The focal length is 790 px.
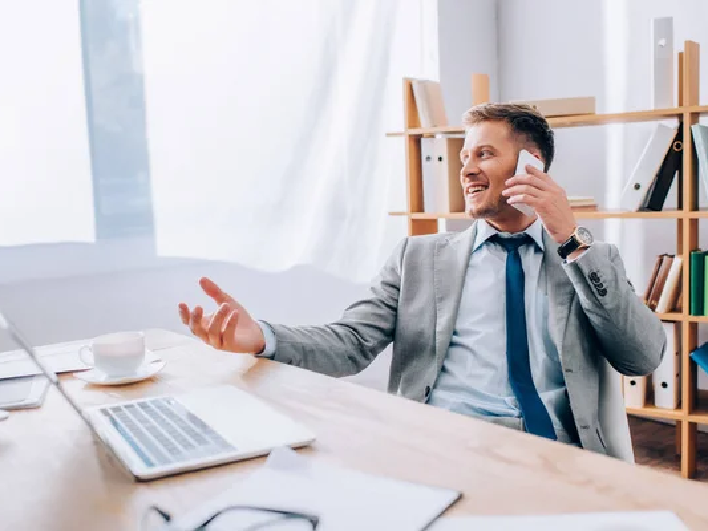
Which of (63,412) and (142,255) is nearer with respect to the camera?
(63,412)

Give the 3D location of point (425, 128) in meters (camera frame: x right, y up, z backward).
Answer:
(0.28, 0.54, -3.07)

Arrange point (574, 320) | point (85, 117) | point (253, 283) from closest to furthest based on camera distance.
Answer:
point (574, 320), point (85, 117), point (253, 283)

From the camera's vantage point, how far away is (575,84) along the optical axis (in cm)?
338

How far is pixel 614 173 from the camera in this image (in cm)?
329

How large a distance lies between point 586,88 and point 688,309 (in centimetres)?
116

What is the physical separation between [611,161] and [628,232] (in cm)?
31

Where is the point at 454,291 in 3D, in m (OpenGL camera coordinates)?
(0.22, -0.06, -1.70)

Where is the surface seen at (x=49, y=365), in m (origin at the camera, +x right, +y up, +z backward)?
(-0.58, -0.19, -1.50)

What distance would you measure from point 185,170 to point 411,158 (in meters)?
0.90

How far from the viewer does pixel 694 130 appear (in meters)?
2.56

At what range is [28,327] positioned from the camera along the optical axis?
249cm

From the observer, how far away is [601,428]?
4.83ft

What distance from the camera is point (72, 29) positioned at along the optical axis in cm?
247

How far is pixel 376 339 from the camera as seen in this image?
5.69 feet

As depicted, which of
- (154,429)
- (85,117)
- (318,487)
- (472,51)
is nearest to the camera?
(318,487)

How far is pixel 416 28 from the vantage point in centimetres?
345

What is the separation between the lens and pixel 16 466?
0.99 metres

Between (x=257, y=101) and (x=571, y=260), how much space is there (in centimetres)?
174

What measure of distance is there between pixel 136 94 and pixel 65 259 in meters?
0.60

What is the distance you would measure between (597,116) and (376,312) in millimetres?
1407

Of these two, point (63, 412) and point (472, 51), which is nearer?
point (63, 412)

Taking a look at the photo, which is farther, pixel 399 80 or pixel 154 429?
pixel 399 80
